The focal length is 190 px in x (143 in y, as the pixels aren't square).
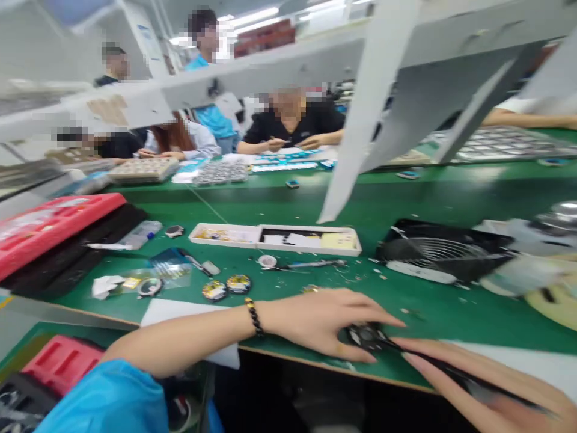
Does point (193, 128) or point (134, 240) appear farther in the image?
point (193, 128)

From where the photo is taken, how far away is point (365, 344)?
0.971ft

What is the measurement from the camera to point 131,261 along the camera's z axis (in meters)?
0.373

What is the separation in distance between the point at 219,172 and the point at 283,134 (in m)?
0.488

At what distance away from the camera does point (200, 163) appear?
3.024 ft

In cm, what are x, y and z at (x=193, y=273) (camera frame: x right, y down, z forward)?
(-20.0, 16.7, 36.5)

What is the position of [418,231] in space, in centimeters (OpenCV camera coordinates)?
(18.5, 3.1, 36.0)

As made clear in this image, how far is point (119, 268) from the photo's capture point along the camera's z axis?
13.95 inches

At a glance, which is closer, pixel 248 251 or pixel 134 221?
pixel 248 251

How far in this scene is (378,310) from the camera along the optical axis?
0.982 ft

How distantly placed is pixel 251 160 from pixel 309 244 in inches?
25.85

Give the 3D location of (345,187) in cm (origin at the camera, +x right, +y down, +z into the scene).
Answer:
(7.3, -5.3, 29.5)

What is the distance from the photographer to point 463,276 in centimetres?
37.7

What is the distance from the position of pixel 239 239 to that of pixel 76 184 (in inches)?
35.67

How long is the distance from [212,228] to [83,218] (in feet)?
1.035

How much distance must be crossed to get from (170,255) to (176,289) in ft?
0.388

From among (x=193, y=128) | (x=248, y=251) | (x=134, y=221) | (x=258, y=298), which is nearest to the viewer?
(x=258, y=298)

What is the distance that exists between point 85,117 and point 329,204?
0.497 metres

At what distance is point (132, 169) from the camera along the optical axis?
2.483ft

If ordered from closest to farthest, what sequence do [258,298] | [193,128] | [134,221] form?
[258,298] → [134,221] → [193,128]

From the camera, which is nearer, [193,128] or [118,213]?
[118,213]

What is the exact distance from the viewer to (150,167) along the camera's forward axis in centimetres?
78.1

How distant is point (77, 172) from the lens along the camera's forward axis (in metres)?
0.674
